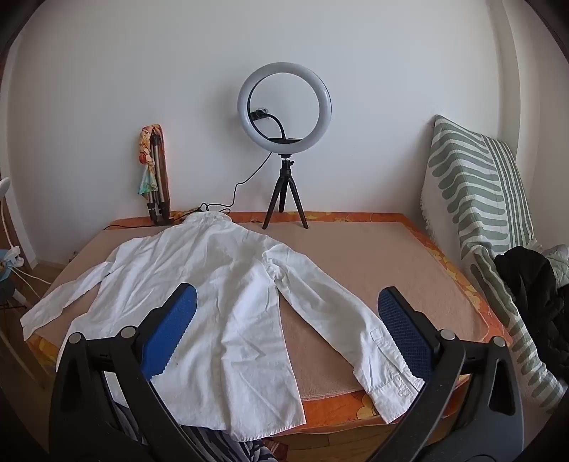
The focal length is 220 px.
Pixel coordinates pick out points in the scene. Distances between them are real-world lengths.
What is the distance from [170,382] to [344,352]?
0.26m

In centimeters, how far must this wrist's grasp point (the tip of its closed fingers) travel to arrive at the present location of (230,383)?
20.8

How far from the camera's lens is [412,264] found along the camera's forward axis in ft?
1.63

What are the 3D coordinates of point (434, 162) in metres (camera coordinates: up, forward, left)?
(0.227, 0.633, -0.542)

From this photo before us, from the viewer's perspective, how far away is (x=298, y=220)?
27.66 inches

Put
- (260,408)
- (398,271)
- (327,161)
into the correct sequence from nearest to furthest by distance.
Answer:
(260,408)
(398,271)
(327,161)

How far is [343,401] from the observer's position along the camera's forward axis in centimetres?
22.8

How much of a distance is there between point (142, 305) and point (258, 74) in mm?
560

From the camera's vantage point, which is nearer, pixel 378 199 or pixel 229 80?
pixel 229 80

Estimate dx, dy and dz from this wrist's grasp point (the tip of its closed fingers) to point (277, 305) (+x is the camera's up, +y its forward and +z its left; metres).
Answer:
(-0.101, 0.231, 0.012)

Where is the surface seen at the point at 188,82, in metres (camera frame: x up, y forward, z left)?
(0.439, 0.524, 0.295)

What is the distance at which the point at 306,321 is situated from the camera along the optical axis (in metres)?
0.35

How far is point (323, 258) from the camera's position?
52.6cm

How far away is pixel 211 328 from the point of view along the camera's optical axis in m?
0.30

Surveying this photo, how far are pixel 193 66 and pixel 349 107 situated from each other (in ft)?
1.66

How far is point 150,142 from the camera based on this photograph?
565 millimetres

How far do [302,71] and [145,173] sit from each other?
0.56m

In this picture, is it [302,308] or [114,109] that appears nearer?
[302,308]

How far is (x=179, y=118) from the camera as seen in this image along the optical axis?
1.897 feet

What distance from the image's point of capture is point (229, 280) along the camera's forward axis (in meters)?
0.40

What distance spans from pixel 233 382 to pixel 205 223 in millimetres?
457

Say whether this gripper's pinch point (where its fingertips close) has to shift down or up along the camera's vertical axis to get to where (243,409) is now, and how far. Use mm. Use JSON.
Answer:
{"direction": "down", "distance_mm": 201}

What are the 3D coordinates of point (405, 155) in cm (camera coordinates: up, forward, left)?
(25.2, 67.2, -43.5)

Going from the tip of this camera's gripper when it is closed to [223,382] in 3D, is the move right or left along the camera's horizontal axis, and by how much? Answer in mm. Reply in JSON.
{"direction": "left", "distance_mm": 81}

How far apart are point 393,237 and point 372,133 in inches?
13.57

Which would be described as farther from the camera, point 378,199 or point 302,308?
point 378,199

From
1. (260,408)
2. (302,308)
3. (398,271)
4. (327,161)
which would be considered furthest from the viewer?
(327,161)
